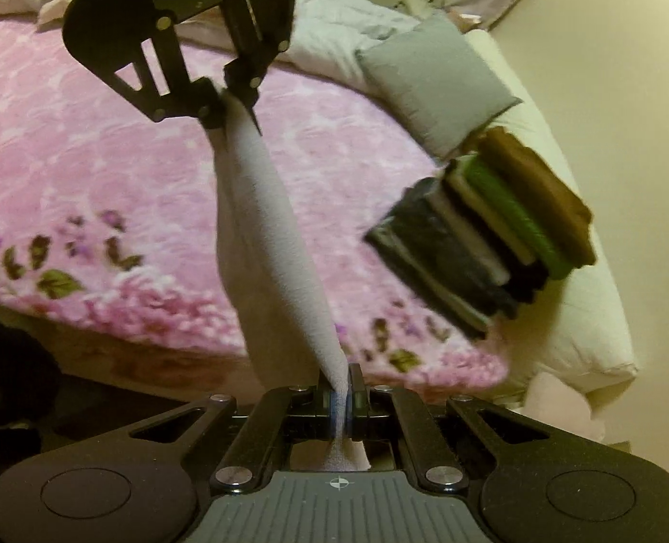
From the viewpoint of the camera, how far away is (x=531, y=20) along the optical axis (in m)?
1.121

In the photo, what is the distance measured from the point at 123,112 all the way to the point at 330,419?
0.785 m

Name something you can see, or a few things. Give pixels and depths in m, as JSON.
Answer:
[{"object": "cloth", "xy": [263, 242], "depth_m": 0.142}, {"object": "bed", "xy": [76, 170], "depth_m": 0.509}]

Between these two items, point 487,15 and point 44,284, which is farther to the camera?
point 487,15

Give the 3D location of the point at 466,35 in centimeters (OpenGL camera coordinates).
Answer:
(57.7, 104.4, -126.1)

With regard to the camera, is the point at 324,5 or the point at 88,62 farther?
the point at 324,5

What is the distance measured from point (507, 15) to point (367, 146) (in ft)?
4.086

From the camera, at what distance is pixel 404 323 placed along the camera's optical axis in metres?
0.672

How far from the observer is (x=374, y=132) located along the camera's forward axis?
3.077 feet

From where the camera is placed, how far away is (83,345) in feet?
1.572

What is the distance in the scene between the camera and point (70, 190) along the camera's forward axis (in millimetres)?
488

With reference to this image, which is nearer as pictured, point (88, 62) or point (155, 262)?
point (88, 62)

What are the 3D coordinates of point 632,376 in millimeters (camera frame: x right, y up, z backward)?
(701, -237, -604)

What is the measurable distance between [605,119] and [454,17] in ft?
3.074

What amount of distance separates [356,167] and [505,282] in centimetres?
43.2

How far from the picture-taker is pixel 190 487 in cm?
5.0

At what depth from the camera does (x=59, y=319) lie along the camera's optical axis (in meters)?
0.416

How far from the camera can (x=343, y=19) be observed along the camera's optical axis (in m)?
0.999
